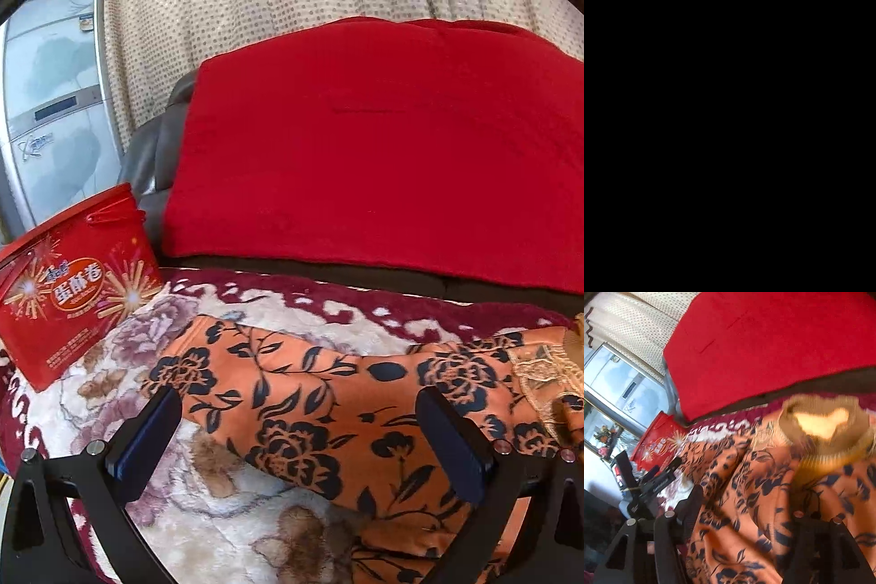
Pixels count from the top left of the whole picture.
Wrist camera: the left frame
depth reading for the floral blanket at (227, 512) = 6 inches
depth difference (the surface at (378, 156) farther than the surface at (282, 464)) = 8 inches
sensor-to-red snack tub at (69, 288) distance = 11 inches
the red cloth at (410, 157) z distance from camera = 13 inches
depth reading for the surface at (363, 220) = 14 inches
